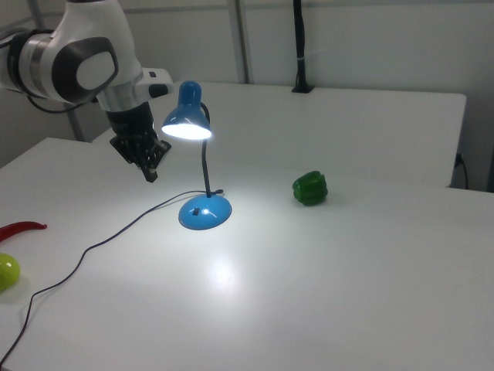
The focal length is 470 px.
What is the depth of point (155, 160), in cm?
87.1
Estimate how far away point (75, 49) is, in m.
0.658
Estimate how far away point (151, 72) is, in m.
0.811
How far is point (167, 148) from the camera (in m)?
0.856
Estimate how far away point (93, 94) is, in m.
0.697
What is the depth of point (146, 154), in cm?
88.5
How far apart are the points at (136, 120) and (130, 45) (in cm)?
12.8
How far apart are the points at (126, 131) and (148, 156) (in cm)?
8.0
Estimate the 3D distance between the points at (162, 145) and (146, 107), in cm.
7.6
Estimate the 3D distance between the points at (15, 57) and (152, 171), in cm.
31.6
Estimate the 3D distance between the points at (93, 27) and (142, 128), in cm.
19.7
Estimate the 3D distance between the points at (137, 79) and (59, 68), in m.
0.149
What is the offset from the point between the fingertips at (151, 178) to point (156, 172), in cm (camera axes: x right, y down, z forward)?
1.2, -1.2, -1.6
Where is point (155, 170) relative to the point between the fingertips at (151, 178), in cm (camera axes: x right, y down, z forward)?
1.2, -1.6, -2.0
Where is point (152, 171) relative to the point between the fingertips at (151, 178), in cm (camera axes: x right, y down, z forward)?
0.7, -1.5, -2.8
